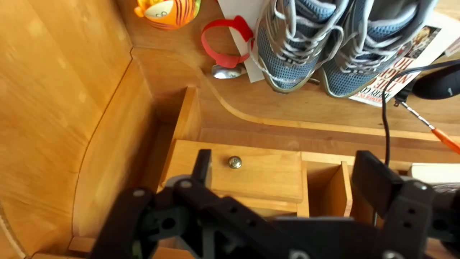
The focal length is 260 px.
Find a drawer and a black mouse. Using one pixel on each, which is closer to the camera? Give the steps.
Drawer: pixel (266, 179), depth ≈ 39.6 cm
Black mouse: pixel (436, 86), depth ≈ 45.8 cm
Comparison: 39.6 < 45.8
Closer to the camera: drawer
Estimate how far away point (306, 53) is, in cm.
34.2
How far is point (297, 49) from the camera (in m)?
0.344
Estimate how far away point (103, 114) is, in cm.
41.3
